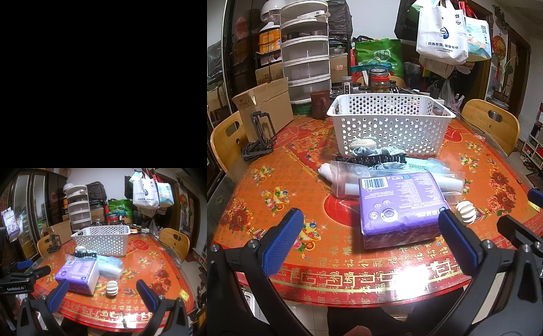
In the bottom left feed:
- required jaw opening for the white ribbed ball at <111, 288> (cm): 3
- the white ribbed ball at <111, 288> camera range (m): 0.21
